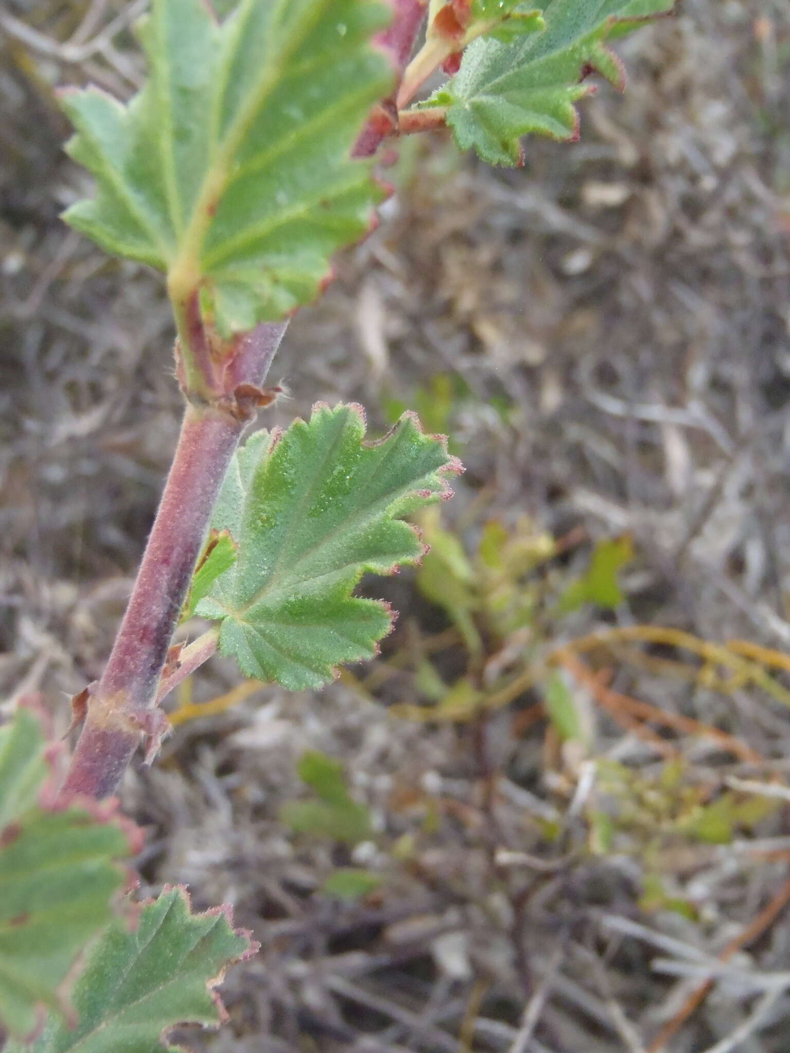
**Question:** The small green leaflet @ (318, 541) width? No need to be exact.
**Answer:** 0.02 metres

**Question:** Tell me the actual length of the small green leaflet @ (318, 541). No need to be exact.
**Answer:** 0.03 metres

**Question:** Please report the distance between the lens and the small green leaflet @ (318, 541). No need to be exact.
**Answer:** 0.15 metres

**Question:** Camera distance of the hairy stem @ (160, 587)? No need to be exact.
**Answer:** 0.13 metres

